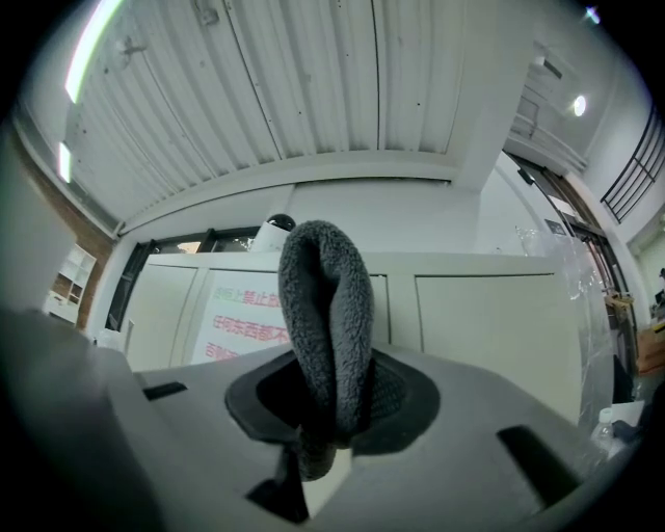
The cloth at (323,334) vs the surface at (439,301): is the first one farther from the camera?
No

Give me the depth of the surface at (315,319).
I'd say 7.1 centimetres.

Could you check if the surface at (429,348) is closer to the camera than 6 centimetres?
No

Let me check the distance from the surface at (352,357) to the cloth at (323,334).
~1.8 centimetres

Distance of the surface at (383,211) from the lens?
It's roughly 83.6 centimetres from the lens.

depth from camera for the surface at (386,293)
The depth is 15.9 centimetres.

